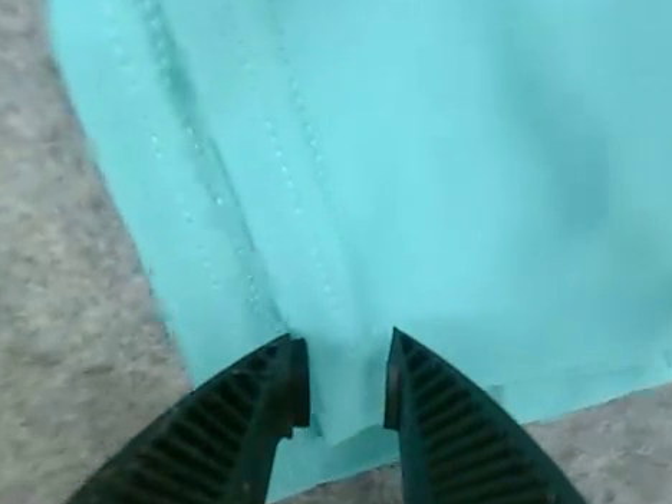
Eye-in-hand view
Give the depth of the spot at 178,371 relative to the camera. Measure in millimetres. Digits only.
132
What is the true 3D distance from the spot at 481,208 to the spot at 537,25 (millimetres)? Digits only.
36
Estimate the distance that separates the spot at 185,22 and the spot at 553,86. Measure in millimetres. Digits only.
68
How far into the scene is the spot at 553,86, counting from the camera (millimetres)? Digits only.
124
Report the depth value at the spot at 185,22. Measure in millimetres. Digits only.
108
Along the viewing direction, how far away is the spot at 481,208 (millimetres)? Digits only.
132
What's the z-distance of the spot at 605,151 from the camera (millimetres)? Digits only.
132
How far is it from the spot at 178,371 over to the spot at 9,185 (millimetres)? Digits only.
47
